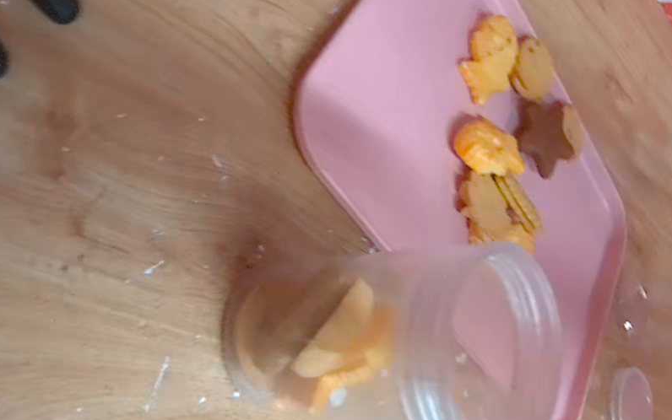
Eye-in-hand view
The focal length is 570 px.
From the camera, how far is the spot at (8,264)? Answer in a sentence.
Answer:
The distance between the lens and the spot at (8,264) is 19.4 centimetres.
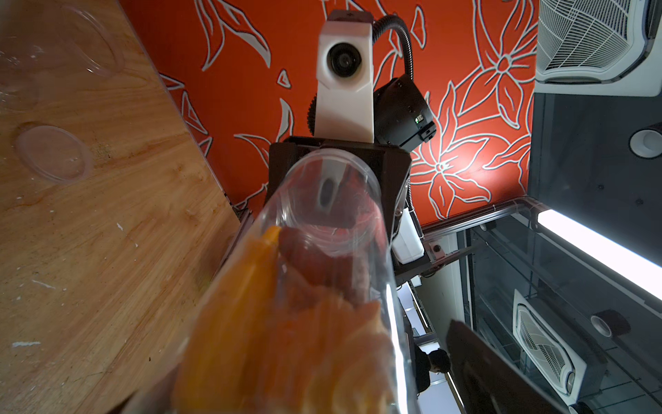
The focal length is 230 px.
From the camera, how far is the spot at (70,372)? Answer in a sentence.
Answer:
The distance between the lens and the spot at (70,372) is 23.8 centimetres.
